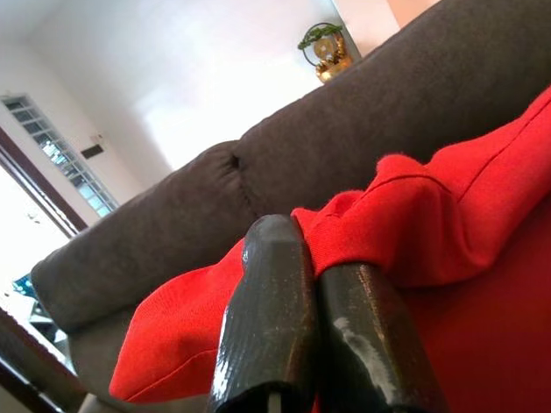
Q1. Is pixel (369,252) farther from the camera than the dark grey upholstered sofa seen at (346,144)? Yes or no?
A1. no

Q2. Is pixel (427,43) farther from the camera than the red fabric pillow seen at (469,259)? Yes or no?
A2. yes

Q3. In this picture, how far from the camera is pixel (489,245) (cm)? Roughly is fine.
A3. roughly 8 centimetres

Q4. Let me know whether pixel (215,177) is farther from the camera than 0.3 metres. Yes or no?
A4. yes

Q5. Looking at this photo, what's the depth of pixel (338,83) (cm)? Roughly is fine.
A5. roughly 57 centimetres

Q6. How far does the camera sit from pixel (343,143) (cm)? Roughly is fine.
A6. roughly 56 centimetres

